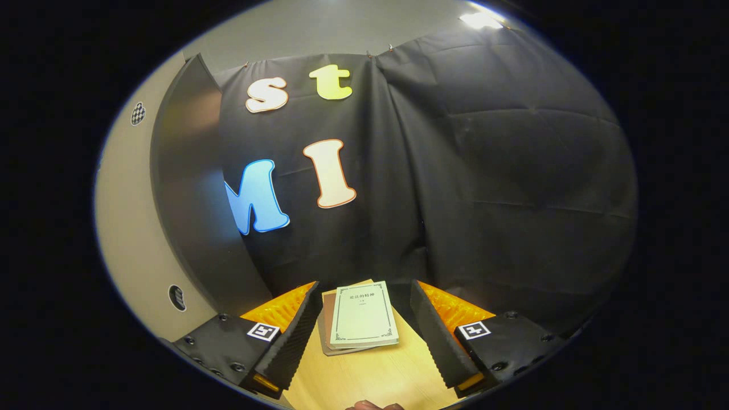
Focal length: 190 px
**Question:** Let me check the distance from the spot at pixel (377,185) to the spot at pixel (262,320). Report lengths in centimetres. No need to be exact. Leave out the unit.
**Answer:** 75

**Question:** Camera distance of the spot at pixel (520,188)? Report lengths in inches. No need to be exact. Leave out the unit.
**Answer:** 17

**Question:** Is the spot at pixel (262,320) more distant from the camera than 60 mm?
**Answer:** yep

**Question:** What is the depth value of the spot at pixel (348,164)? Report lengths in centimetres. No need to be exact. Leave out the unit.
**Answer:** 76

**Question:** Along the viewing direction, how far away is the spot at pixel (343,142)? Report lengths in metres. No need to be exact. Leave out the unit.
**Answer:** 0.73

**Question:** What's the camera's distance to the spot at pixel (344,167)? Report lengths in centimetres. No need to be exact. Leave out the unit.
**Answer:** 75

